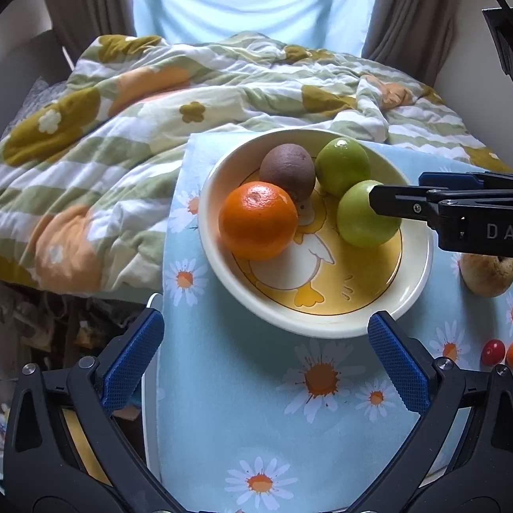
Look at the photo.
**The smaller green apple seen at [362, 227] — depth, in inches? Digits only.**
6.7

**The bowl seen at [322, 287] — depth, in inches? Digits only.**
7.2

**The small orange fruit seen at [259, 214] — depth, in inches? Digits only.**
6.2

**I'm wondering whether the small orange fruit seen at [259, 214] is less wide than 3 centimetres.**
no

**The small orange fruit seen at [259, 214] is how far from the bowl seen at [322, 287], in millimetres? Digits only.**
77

